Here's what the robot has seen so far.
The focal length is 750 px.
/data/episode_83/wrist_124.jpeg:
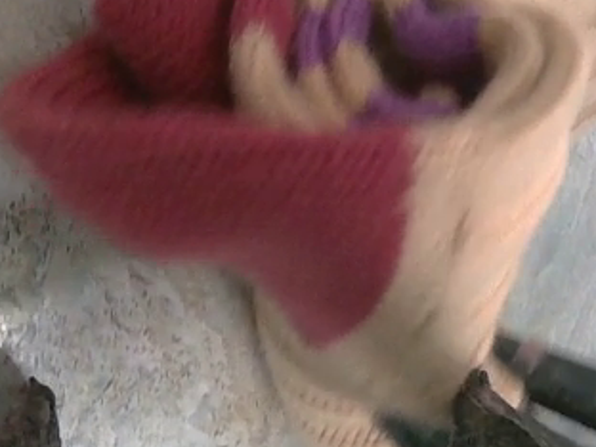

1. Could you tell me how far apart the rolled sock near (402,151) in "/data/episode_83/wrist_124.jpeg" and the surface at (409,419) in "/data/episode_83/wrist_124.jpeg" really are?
around 0.045 meters
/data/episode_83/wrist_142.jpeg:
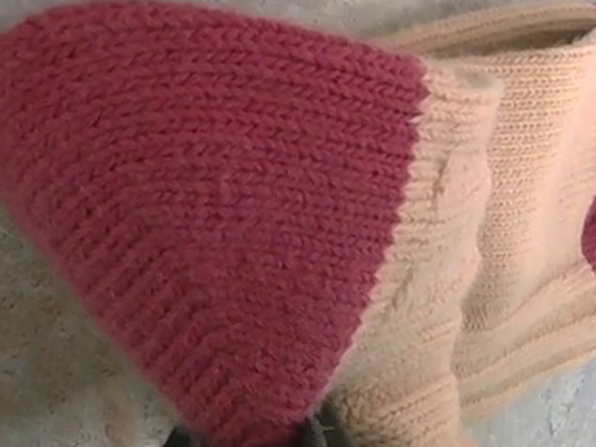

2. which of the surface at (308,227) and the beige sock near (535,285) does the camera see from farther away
the beige sock near (535,285)
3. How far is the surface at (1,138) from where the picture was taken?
around 0.073 meters
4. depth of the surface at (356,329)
around 0.080 meters
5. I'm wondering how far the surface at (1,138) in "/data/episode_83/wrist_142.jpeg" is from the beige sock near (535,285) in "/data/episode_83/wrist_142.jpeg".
around 0.118 meters
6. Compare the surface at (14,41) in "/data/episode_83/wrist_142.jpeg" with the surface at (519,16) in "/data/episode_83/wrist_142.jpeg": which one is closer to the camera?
the surface at (14,41) in "/data/episode_83/wrist_142.jpeg"
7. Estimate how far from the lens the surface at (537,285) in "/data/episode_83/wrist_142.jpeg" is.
around 0.160 meters
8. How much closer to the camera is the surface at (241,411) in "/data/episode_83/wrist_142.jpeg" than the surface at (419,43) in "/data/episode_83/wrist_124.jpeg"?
0.023 meters
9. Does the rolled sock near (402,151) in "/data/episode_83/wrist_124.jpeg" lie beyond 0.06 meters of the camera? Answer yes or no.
yes
